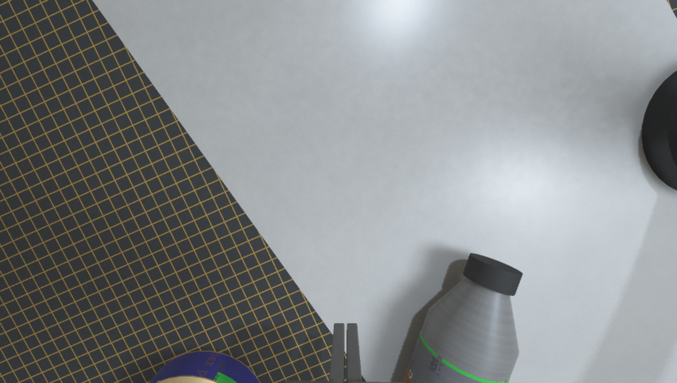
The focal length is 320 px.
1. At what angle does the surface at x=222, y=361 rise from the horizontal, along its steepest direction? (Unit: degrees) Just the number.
90
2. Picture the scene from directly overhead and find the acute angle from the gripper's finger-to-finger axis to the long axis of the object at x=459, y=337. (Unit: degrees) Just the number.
73
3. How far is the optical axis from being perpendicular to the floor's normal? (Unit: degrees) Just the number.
85
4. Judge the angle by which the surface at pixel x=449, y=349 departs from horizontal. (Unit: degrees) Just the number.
44
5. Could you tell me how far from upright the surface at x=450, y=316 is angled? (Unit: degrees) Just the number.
25
